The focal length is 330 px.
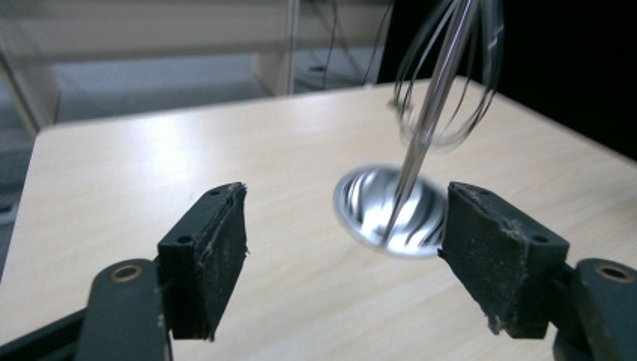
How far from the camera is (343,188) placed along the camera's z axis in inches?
15.28

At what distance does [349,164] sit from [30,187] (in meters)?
0.35

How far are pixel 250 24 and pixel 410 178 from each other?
1.45 meters

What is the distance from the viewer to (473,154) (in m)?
0.49

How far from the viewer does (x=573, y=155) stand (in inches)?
20.72

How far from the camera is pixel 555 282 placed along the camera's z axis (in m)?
0.07

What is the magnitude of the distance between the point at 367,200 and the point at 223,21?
4.588 feet

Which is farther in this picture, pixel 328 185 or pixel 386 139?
pixel 386 139

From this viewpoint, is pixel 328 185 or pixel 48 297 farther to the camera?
pixel 328 185

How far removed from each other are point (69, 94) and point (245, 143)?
179.1 centimetres

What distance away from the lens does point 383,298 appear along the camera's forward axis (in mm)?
285

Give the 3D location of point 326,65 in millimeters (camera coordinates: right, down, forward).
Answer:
(57, -824, 2329)

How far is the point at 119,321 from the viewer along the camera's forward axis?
0.05 meters

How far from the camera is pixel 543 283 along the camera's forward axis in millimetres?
68

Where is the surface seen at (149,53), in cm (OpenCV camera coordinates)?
(-73.1, -55.1, 140.0)

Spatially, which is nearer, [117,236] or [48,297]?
[48,297]

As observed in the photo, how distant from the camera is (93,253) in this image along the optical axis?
0.934ft
